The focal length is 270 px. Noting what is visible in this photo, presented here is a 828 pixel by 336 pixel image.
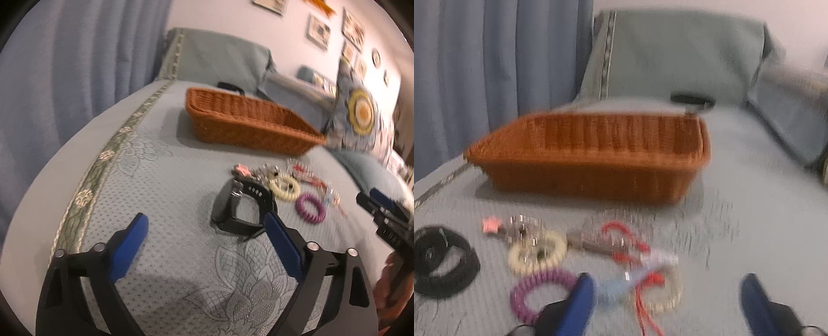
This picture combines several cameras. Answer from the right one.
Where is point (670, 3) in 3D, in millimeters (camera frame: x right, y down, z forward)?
(207, -855, 1205)

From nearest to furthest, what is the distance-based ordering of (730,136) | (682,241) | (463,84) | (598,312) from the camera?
(598,312), (682,241), (730,136), (463,84)

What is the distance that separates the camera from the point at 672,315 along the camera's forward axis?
0.526ft

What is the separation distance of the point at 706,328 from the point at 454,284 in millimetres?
203

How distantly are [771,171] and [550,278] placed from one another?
0.383m

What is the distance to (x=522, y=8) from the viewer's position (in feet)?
2.604

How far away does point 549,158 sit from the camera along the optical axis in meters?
0.263

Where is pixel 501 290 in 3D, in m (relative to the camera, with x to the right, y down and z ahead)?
(-0.098, 0.091, 0.185)

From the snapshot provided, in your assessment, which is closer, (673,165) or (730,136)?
(673,165)

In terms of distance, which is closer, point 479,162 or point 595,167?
point 595,167

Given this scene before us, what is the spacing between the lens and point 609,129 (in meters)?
0.426

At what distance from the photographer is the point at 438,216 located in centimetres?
29.1

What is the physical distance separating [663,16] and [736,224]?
3.793 feet

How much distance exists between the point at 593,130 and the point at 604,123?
21mm

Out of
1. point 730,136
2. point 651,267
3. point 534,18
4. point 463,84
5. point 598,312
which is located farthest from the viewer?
point 534,18

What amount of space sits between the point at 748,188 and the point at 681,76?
0.912 m

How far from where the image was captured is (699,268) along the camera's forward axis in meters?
0.201

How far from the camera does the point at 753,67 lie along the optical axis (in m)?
1.046

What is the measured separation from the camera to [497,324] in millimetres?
156

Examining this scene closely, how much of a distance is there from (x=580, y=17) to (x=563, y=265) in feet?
4.400

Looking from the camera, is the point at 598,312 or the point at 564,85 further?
the point at 564,85

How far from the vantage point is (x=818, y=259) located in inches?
8.08

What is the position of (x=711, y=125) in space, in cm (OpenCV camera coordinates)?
(22.9, -11.5, 67.5)
